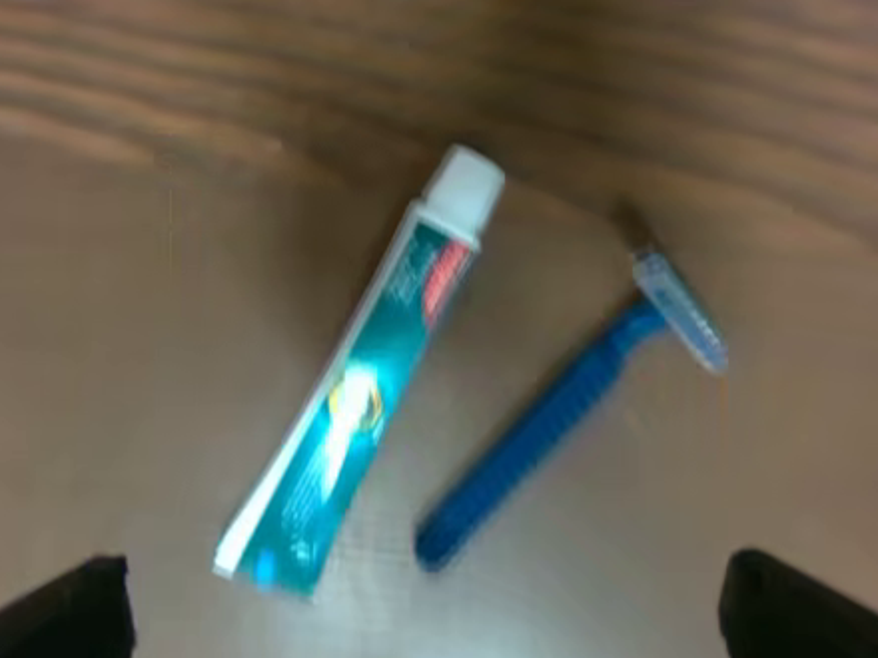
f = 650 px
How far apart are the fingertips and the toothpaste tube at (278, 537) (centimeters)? Around 11.3 centimeters, I'd say.
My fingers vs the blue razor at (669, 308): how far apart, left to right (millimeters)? From here, 80 millimeters right.
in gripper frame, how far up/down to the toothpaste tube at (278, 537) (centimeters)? It's 6.4 centimeters down in the gripper's frame.
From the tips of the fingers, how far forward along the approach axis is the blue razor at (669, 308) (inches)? Roughly 4.6 inches ahead of the tips.
